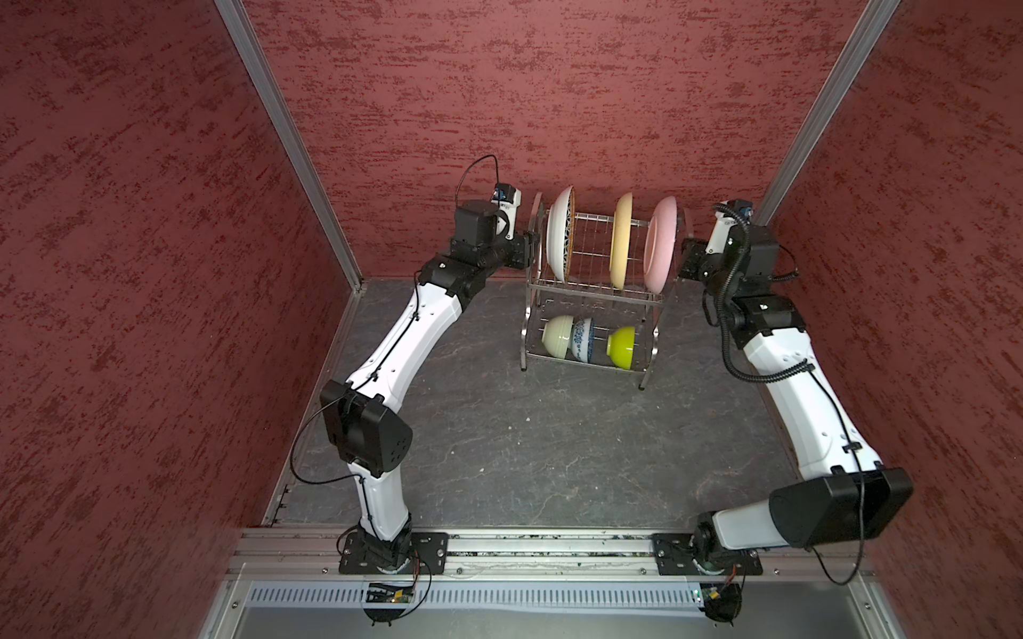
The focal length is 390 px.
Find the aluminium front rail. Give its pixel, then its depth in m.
(488, 569), 0.745 m
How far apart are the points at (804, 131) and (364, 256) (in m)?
1.207
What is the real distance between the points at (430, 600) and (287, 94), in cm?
107.2
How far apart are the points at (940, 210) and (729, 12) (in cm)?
50.2
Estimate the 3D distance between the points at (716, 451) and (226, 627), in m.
1.030
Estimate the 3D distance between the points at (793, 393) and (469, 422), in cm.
67.2
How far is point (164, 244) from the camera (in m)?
0.601
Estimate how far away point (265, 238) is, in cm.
83.4
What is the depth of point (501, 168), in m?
0.961
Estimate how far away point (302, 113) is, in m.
0.875
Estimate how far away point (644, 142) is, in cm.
91.1
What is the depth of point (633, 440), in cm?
91.0
